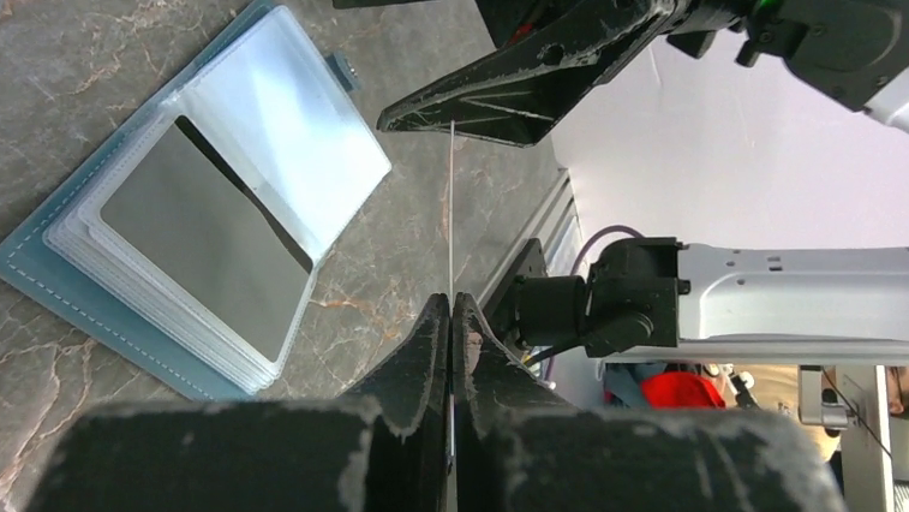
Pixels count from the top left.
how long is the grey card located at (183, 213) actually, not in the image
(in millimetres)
83 mm
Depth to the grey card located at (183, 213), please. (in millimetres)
176 mm
